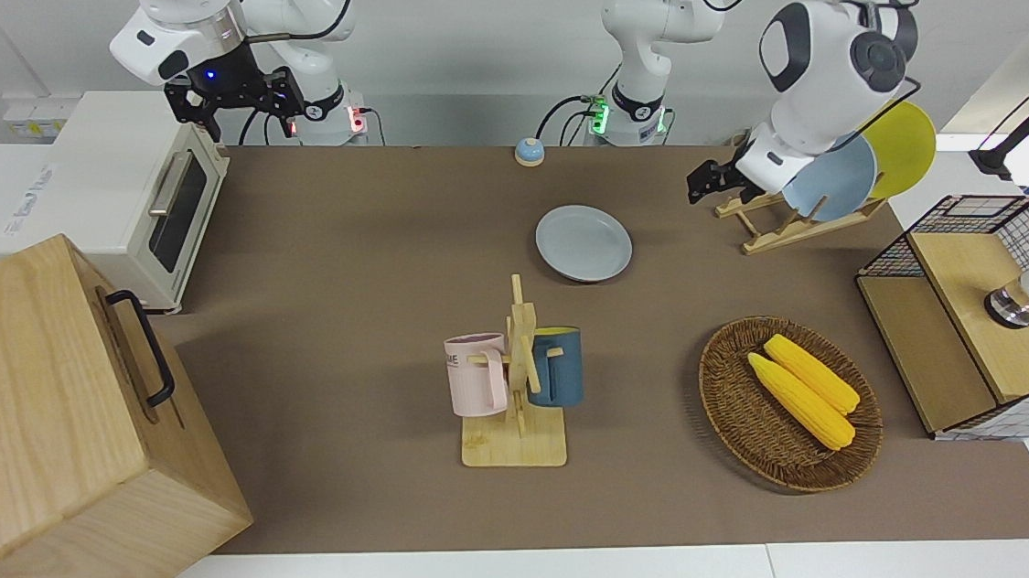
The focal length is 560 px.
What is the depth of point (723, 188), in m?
0.856
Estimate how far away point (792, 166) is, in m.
0.723
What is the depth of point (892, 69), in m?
0.610
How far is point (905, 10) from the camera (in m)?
0.690
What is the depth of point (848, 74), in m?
0.613
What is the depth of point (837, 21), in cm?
65.1
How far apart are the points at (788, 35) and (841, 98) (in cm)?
10.5
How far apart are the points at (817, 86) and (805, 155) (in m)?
0.103
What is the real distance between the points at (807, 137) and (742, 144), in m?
0.113
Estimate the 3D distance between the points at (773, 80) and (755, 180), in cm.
12.7
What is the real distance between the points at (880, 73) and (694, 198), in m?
0.330
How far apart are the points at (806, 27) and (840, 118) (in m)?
0.117
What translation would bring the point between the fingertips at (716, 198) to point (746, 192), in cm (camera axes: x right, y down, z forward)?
4.5, -1.0, -1.1
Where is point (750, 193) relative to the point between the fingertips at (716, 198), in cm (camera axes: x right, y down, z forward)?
4.6, -0.7, -2.1
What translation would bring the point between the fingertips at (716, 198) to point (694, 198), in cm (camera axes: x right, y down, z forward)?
-4.6, 0.2, -2.6
